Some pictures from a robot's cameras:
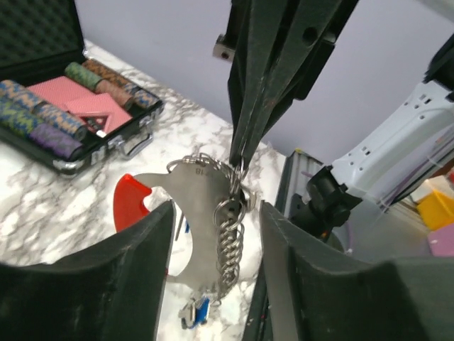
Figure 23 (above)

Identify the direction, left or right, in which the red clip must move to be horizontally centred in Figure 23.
right
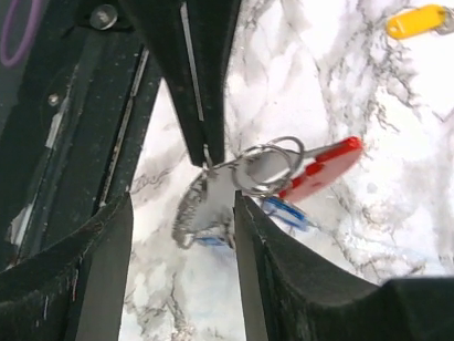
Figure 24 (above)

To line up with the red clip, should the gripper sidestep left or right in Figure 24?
right
